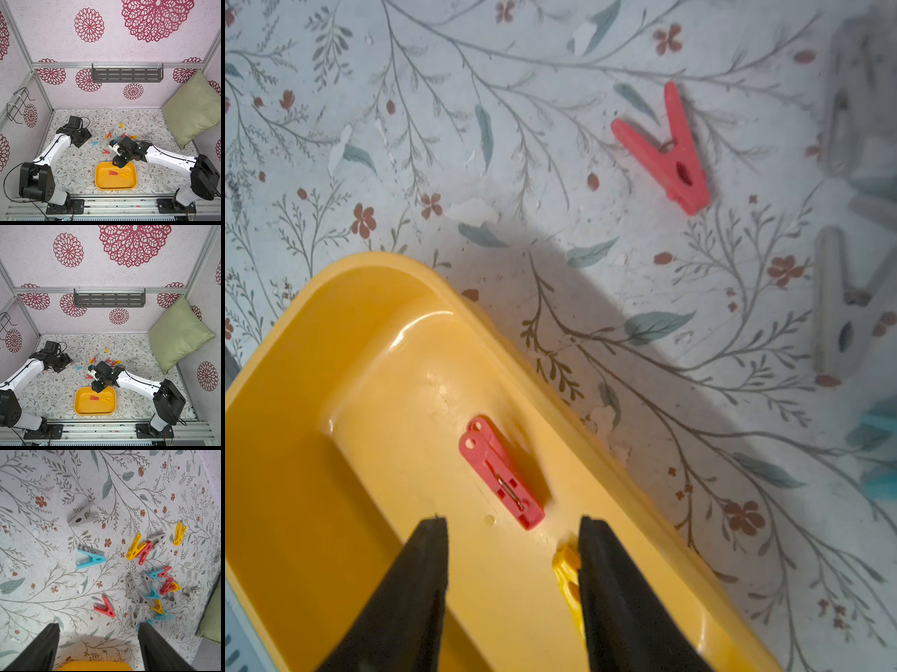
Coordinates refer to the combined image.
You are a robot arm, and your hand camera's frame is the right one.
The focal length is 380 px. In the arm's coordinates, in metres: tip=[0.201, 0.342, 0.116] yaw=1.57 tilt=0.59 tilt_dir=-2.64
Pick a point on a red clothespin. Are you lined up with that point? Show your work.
Red clothespin: pixel (502, 470)
Going straight down, the gripper lands at: (571, 447)
Error right in the picture: about -0.032 m
Error up in the picture: about -0.010 m
Picture right, in the arm's axes = (cos(yaw), sin(yaw)) = (cos(1.57), sin(1.57)) = (0.001, 1.000)
Picture up, in the arm's axes = (-sin(yaw), cos(yaw)) = (-1.000, 0.001)
Move = error right * picture right + error up * picture up = -0.032 * (0.001, 1.000) + (-0.010) * (-1.000, 0.001) = (0.010, -0.032) m
Goal = tip + move = (0.201, 0.342) + (0.010, -0.032) = (0.211, 0.310) m
Distance to move = sqrt(0.010^2 + (-0.032)^2) = 0.034 m
Lined up (within 0.02 m)? 0.034 >= 0.02, so no
